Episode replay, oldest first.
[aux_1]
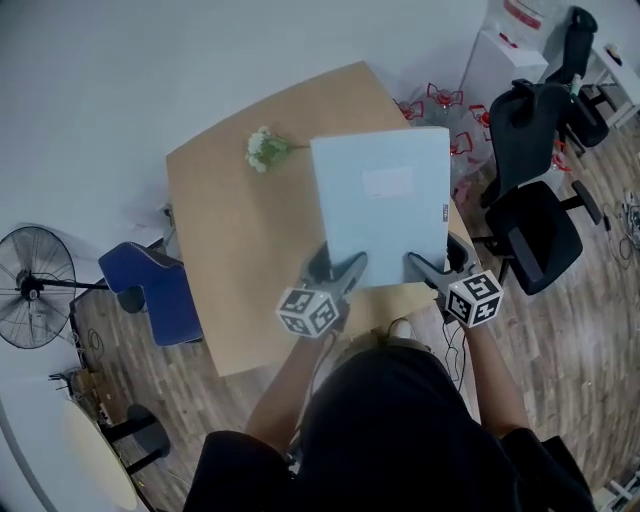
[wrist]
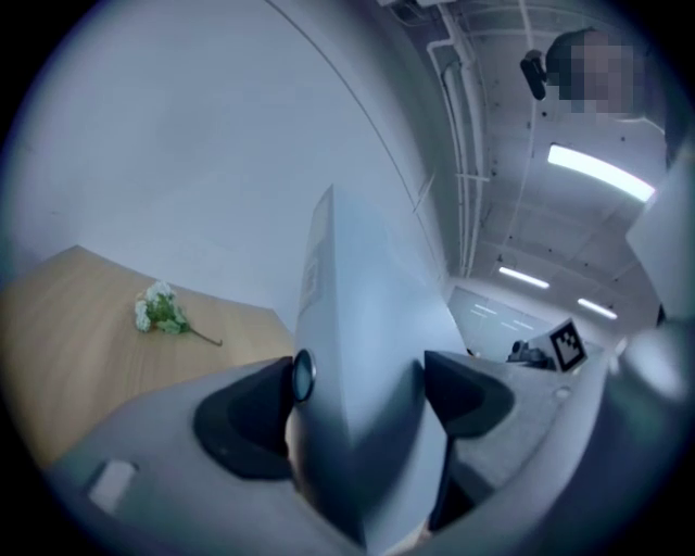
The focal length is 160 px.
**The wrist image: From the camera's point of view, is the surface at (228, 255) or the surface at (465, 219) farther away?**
The surface at (465, 219).

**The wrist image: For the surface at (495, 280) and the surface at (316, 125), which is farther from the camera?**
The surface at (495, 280).

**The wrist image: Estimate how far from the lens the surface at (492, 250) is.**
~3.535 m.

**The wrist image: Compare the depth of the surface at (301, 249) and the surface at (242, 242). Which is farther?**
The surface at (301, 249).

